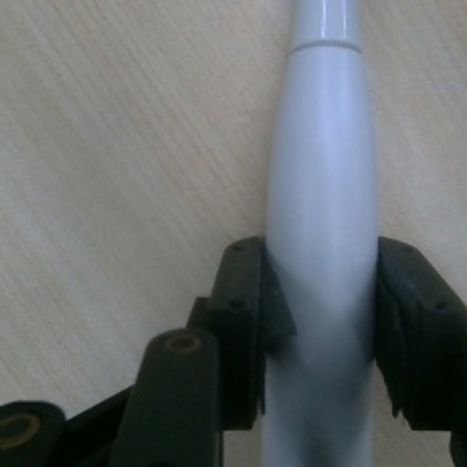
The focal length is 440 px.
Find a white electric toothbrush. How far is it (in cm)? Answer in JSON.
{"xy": [322, 203], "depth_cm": 8.4}
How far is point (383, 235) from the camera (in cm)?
11.7
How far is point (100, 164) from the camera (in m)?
0.113
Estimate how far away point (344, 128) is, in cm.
8.5
